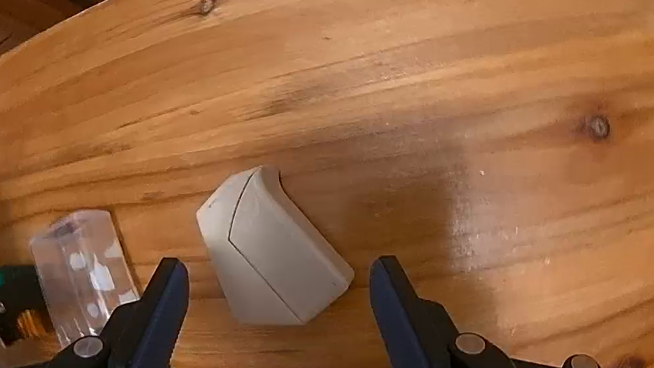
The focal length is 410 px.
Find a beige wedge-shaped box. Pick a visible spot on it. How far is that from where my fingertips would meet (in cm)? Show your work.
Where the fingertips would meet: pixel (283, 273), depth: about 12.9 cm
Beige wedge-shaped box: pixel (274, 255), depth: about 13.8 cm
Ahead = object depth - fingertip depth = 13.8 - 12.9 = 0.9 cm
Right of the fingertips: about -0.3 cm
Down from the fingertips: about -0.4 cm
Distance = sqrt(ahead^2 + right^2 + down^2) = sqrt(0.9^2 + (-0.3)^2 + (-0.4)^2) = 1.0 cm
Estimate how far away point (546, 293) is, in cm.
12.9
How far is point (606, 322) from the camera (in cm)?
11.8
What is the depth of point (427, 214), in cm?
14.7
